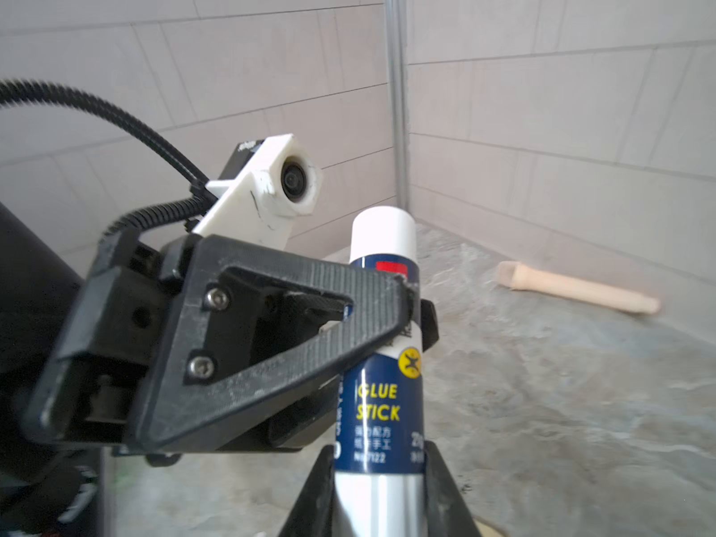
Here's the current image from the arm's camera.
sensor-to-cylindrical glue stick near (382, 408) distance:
75 mm
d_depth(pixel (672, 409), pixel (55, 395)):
254 mm
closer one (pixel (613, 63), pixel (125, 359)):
pixel (125, 359)
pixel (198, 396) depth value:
84 mm
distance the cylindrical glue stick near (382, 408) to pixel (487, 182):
662 mm
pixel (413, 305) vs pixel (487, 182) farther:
pixel (487, 182)
